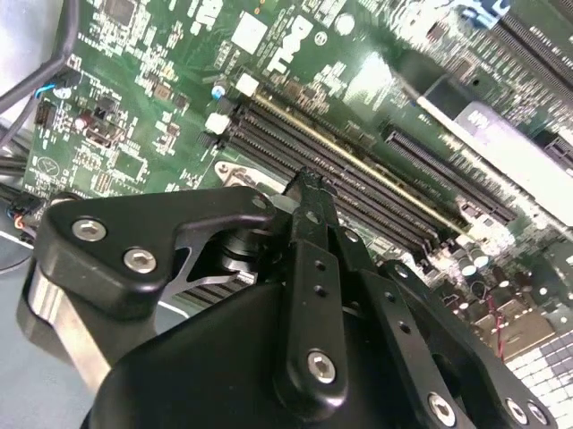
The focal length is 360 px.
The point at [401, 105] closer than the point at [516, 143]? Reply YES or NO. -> NO
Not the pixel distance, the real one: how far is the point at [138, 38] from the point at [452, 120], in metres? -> 0.139
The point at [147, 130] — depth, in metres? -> 0.186
